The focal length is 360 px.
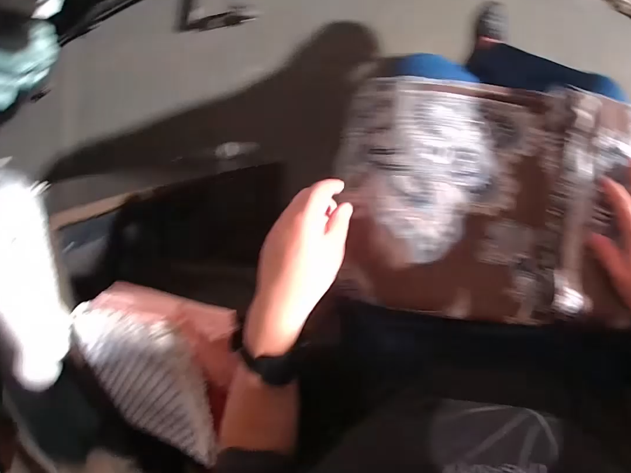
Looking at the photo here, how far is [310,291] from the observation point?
33.9 centimetres

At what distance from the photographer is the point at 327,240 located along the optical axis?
34.8 centimetres

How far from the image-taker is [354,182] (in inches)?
15.73

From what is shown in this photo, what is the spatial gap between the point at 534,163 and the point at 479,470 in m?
0.311

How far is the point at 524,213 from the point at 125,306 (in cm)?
54.0

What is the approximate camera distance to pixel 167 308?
464 mm

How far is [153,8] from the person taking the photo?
120.1 centimetres

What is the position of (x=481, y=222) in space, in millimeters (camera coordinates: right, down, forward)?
(170, -14, 342)

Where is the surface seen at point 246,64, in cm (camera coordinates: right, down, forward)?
(-27.4, -60.1, 116.7)

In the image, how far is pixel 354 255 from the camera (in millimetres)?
388

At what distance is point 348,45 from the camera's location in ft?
3.670

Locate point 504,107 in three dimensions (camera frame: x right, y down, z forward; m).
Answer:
(0.202, -0.144, 0.338)

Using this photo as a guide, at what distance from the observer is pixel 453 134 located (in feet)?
1.147

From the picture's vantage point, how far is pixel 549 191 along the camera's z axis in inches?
11.90
